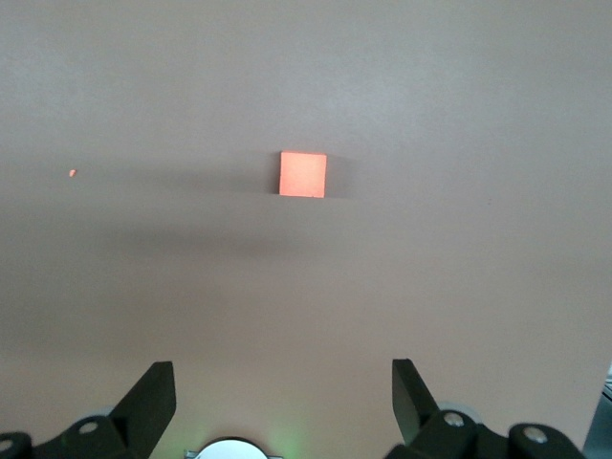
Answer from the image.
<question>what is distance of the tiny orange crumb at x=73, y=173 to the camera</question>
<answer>56.5 centimeters</answer>
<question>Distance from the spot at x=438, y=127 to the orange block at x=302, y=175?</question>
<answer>22.2 centimeters</answer>
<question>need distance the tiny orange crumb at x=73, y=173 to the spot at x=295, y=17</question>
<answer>40.7 centimeters</answer>
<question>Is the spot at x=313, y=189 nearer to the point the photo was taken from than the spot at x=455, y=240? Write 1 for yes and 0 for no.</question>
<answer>1</answer>
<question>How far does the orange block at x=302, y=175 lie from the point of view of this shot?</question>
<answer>51.6 centimeters</answer>
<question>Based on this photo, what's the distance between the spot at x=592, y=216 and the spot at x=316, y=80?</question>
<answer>49.1 centimeters</answer>
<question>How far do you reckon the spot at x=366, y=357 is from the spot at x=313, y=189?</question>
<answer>32.2 centimeters</answer>
